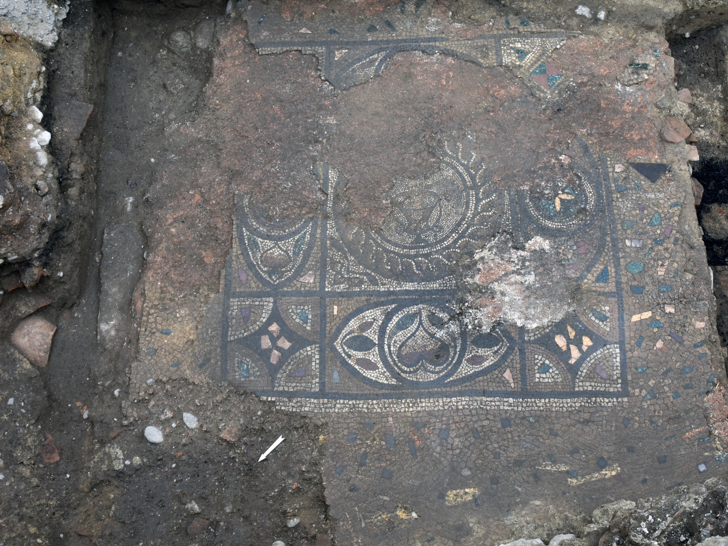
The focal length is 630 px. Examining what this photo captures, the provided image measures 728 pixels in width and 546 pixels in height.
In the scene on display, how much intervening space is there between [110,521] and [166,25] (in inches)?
102

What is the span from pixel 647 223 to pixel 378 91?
1.51 meters

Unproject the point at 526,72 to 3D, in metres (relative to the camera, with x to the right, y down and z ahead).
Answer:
(0.85, -1.05, 3.23)

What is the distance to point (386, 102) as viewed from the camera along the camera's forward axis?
324 cm

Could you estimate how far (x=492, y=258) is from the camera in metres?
2.99

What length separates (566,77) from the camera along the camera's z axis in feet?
10.5

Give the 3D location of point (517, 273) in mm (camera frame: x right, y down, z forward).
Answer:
(730, 2, 2960)

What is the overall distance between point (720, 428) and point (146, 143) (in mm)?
3142

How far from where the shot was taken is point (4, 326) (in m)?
3.05

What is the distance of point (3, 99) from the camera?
9.60 feet

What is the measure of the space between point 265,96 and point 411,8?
92 cm

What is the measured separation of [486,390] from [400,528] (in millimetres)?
707

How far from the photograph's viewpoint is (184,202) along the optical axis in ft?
10.5

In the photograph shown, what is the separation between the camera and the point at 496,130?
10.4 ft

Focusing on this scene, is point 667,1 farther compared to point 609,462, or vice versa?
point 667,1

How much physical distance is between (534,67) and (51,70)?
2.43m

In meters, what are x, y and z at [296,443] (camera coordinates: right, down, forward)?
(-0.30, 0.77, 2.89)

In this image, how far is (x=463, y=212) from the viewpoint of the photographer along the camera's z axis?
10.1 feet

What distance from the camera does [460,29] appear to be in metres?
3.32
